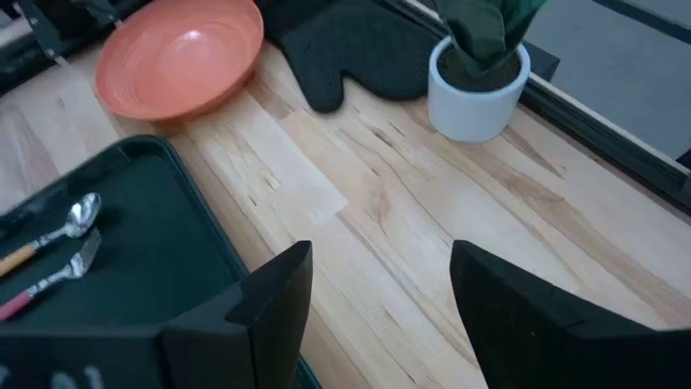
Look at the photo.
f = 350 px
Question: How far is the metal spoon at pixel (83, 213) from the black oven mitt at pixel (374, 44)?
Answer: 414mm.

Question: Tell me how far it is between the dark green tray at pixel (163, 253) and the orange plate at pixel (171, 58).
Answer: 312mm.

